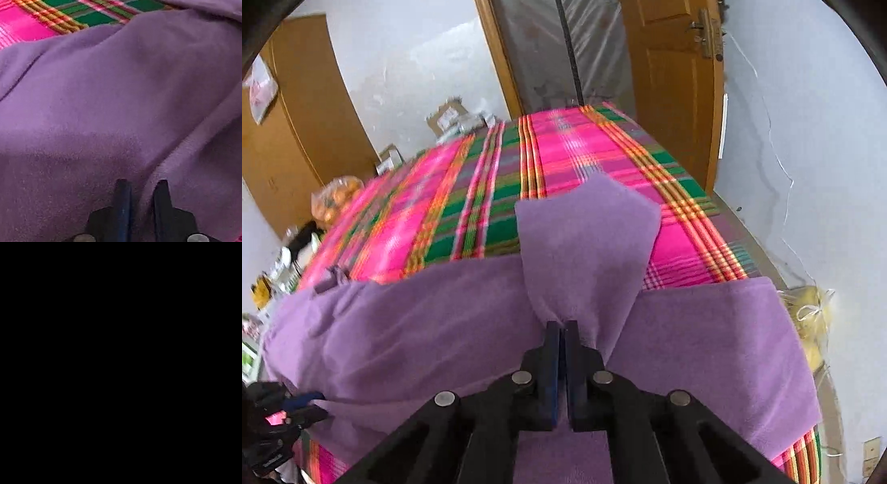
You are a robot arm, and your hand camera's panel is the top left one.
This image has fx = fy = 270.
Operator: Could you estimate how far pixel (196, 32) is from the camera (millimetres)? A rough figure will do. Leave out the unit.
Robot: 244
Operator: What distance is the purple fleece garment at (22, 122) from the camera at (millimetres)? A rough figure will do. Leave out the unit.
Robot: 151
Operator: how far away is pixel (153, 127) from the camera in this shot
In millimetres, please. A rough figure will do. Leave out the unit.
Robot: 161
Operator: How far is the purple fleece garment at (22, 122) away from pixel (139, 218) (millimetres)? A rough figure will do. Leave out the unit.
Robot: 82
Operator: Depth comparison between pixel (204, 185) and pixel (139, 218): which is farther?
Robot: pixel (204, 185)
